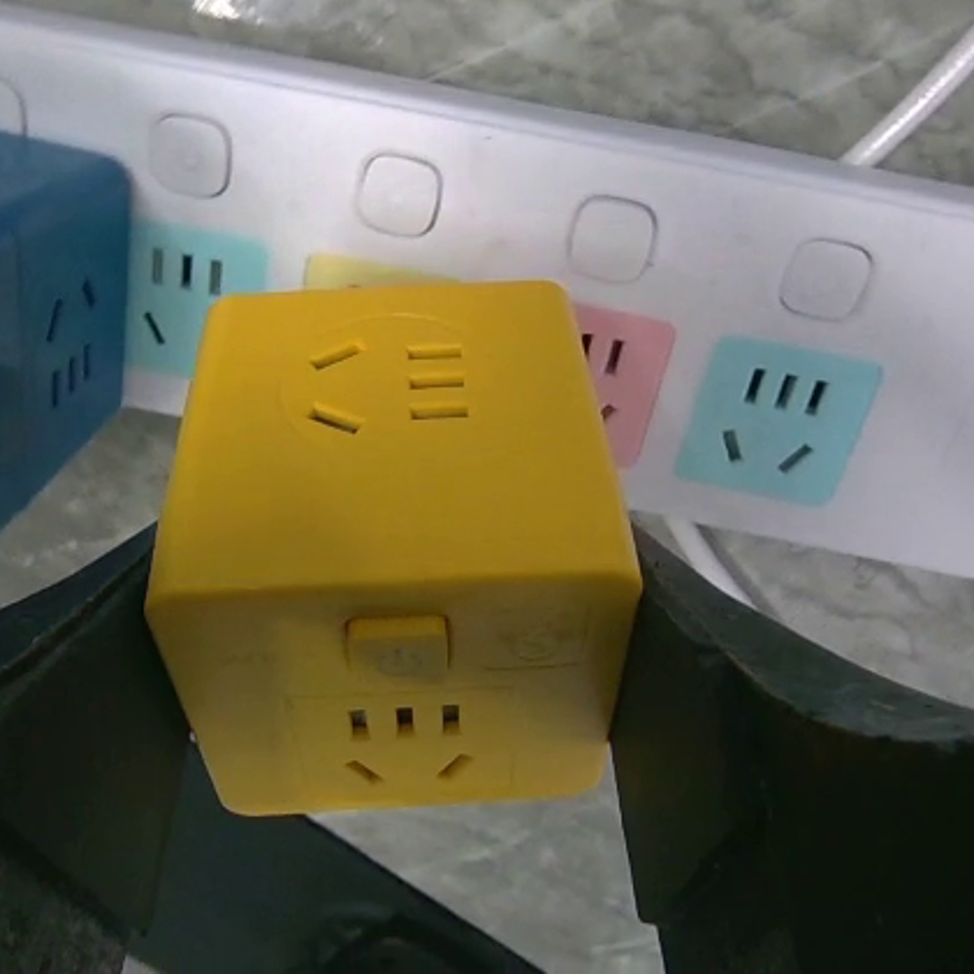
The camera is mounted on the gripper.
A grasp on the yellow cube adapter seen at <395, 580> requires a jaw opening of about 2.2 inches.
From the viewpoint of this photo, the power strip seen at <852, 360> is 6.7 inches away.
